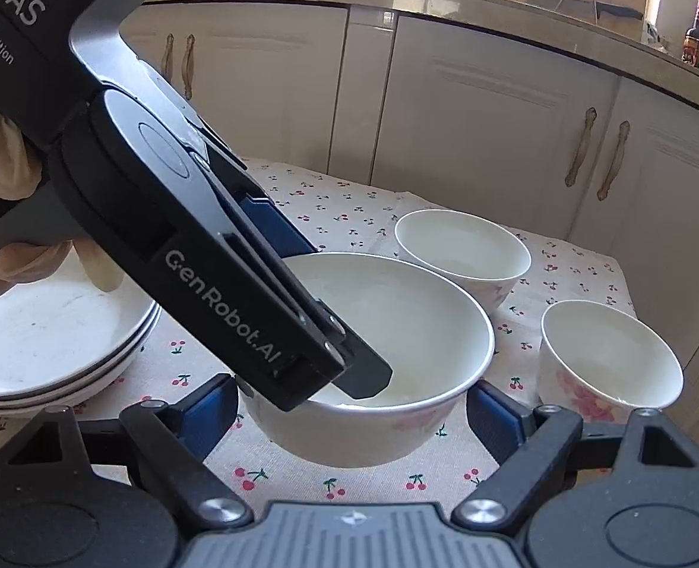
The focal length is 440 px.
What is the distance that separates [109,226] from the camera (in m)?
0.072

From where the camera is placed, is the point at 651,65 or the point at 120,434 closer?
the point at 120,434

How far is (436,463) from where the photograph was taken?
0.740 feet

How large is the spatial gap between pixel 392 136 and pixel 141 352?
60.2 centimetres

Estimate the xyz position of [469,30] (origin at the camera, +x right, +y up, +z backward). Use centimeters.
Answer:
(19.0, 40.2, -60.3)

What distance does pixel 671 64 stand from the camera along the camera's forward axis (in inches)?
18.29

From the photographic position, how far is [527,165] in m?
0.683

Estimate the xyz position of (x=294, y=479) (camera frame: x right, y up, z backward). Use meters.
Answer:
(-0.028, -0.099, -0.208)

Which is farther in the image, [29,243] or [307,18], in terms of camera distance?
[307,18]

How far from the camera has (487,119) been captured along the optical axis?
0.669 m

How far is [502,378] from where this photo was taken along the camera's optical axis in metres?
0.286

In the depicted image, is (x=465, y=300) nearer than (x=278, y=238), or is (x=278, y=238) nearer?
(x=465, y=300)

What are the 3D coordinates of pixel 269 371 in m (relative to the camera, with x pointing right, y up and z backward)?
(-0.017, -0.019, -0.092)

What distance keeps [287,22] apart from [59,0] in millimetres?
757

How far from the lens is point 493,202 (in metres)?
0.736

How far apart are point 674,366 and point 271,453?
25.7 centimetres

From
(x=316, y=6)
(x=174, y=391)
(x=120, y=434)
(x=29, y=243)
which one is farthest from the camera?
(x=316, y=6)

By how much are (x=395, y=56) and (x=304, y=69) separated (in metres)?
0.171

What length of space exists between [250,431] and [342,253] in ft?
0.371

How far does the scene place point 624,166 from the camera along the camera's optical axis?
0.611 metres

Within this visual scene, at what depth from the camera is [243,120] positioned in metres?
0.828

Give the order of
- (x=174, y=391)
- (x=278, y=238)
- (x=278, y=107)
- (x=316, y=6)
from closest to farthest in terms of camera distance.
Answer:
(x=278, y=238)
(x=174, y=391)
(x=316, y=6)
(x=278, y=107)

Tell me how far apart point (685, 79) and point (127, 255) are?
28.81 inches
